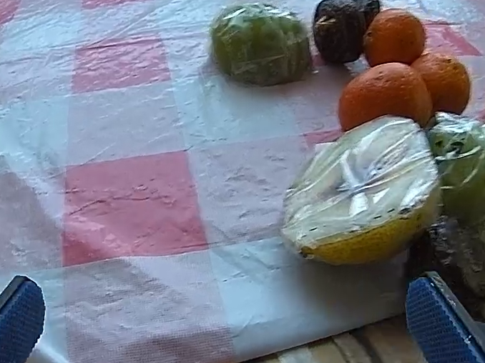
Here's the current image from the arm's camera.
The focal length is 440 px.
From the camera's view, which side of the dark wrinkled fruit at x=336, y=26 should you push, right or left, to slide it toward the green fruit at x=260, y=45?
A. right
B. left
A. right

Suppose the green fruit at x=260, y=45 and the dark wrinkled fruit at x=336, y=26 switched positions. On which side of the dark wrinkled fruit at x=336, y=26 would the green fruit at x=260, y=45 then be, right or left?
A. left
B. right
B. right

